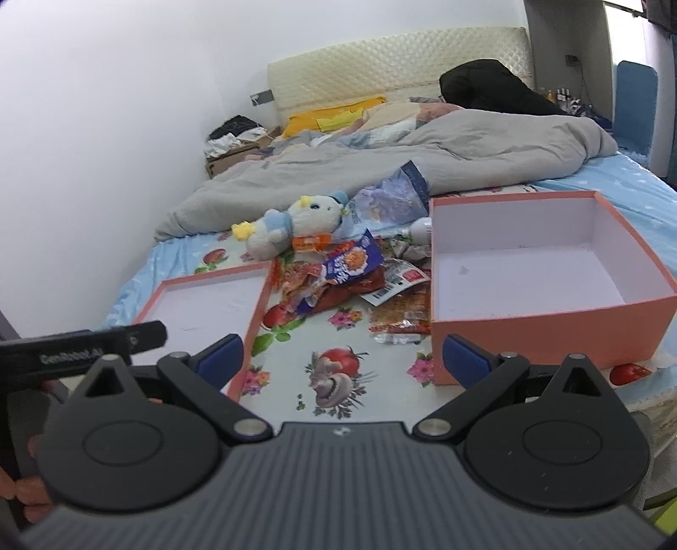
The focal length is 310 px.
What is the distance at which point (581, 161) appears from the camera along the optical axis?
73.1cm

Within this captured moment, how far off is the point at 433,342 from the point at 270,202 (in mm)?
652

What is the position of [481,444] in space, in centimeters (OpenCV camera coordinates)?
(2.6, 3.5, 4.8)

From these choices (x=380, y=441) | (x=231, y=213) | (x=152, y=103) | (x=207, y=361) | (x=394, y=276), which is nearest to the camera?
(x=380, y=441)

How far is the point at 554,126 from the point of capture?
0.756m

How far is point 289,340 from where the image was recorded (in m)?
0.502

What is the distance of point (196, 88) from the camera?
1779 millimetres

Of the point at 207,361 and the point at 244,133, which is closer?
the point at 207,361

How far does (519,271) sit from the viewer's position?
1.644 ft

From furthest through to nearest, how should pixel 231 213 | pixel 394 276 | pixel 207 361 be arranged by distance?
pixel 231 213 → pixel 394 276 → pixel 207 361

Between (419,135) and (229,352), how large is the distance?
3.507 ft

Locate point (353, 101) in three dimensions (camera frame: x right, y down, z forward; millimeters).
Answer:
(62, -1072, 1912)

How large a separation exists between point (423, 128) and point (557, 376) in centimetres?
109.1

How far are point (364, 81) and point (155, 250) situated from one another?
5.432 feet

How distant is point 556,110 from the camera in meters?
0.989

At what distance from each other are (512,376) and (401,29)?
2267mm

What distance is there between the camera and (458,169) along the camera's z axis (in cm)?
76.3

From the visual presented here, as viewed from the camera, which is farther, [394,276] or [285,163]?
[285,163]

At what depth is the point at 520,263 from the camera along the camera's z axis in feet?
1.695

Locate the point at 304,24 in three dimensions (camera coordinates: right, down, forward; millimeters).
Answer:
(-277, -1650, 1717)

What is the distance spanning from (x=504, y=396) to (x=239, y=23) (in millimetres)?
2571

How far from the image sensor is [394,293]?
0.488 meters

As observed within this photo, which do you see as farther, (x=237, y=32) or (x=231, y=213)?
(x=237, y=32)
